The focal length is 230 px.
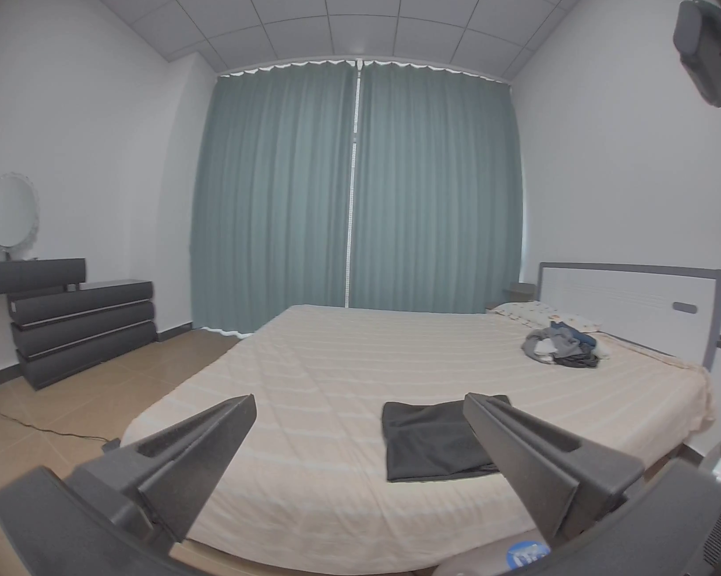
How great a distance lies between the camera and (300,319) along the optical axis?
127.8 centimetres

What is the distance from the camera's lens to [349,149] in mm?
1894

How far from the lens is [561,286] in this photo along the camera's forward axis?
4.612 feet

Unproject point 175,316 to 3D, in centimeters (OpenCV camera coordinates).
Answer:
(-179.2, 27.4, 184.4)

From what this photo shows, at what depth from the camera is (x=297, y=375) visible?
618mm

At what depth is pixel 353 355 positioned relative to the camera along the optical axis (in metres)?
0.808

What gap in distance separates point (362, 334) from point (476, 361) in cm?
52.4

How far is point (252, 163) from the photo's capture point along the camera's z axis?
1916 mm

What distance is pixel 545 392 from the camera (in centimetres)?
52.6

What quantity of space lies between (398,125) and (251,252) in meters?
1.832

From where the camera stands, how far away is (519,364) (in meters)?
0.731

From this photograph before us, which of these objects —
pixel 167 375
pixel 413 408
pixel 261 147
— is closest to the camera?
pixel 413 408

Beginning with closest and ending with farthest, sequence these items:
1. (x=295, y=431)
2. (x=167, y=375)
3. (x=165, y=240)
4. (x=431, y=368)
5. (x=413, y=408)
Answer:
(x=295, y=431), (x=413, y=408), (x=431, y=368), (x=167, y=375), (x=165, y=240)

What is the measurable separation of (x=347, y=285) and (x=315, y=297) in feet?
1.032

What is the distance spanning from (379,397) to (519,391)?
413 mm

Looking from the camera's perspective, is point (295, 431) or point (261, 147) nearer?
point (295, 431)

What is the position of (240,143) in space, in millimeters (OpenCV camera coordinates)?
(-1196, -1450, 1888)

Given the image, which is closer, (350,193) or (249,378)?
(249,378)

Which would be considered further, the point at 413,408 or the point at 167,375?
the point at 167,375

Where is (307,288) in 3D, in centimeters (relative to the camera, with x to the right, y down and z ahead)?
(-47.7, 0.2, 204.9)

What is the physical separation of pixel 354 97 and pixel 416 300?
6.698ft

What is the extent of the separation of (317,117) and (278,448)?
245.5 cm

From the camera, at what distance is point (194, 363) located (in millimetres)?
1378
